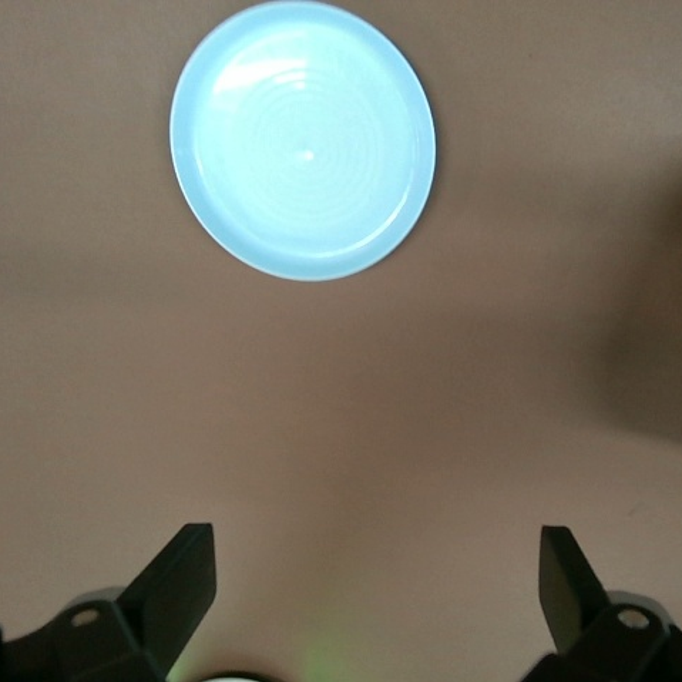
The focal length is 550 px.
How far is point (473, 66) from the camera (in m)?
0.387
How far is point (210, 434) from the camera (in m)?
0.493
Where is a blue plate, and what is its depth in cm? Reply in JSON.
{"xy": [302, 140], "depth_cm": 39.7}
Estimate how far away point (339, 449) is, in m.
0.504
